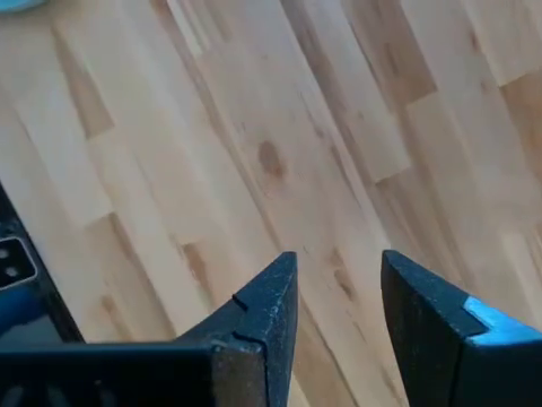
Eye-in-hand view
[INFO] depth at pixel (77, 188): 364 mm
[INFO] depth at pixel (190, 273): 353 mm
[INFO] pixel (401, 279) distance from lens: 83 mm
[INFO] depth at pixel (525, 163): 283 mm
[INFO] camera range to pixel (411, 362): 79 mm
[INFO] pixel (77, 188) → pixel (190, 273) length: 134 mm
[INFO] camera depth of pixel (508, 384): 47 mm
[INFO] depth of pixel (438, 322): 66 mm
